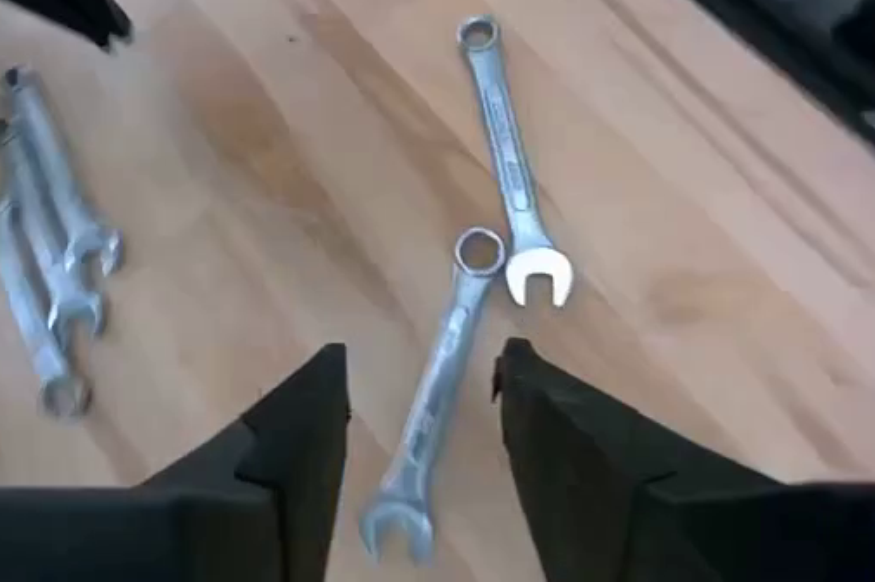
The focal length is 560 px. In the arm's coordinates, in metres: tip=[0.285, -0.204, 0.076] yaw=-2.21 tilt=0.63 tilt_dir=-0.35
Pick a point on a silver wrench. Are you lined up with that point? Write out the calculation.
Silver wrench: pixel (428, 390)
Spot straight below the gripper: (458, 391)
Offset right in the image ≈ -0.010 m
Offset up in the image ≈ 0.000 m
Image right, in the arm's axes = (cos(yaw), sin(yaw)) = (cos(-2.21), sin(-2.21)) = (-0.597, -0.803)
Image up, in the arm's axes = (-sin(yaw), cos(yaw)) = (0.803, -0.597)
Move = offset right × image right + offset up × image up = -0.010 × (-0.597, -0.803) + 0.000 × (0.803, -0.597) = (0.006, 0.008) m
Goal = tip + move = (0.285, -0.204) + (0.006, 0.008) = (0.291, -0.196) m
Distance to move = √(0.006² + 0.008²) = 0.010 m
Lined up (within 0.02 m)? 0.010 < 0.02, so yes
